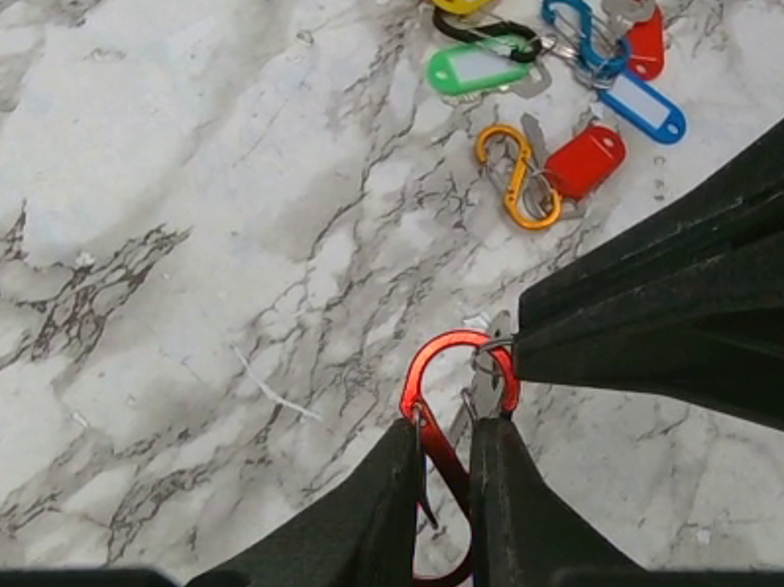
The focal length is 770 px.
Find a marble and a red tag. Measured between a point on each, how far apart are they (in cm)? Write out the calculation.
Marble: pixel (171, 203), depth ≈ 29.3 cm
Red tag: pixel (594, 154), depth ≈ 33.6 cm
Difference across the image ≈ 17.0 cm
Depth difference = 33.6 − 29.3 = 4.3 cm
Total distance = √(difference across the image² + depth difference²) = √(17.0² + 4.3²) = 17.5 cm
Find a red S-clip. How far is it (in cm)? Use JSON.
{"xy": [415, 411], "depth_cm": 14.7}
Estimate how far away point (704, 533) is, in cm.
30.5
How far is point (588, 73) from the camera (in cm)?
35.5
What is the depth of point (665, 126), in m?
0.36
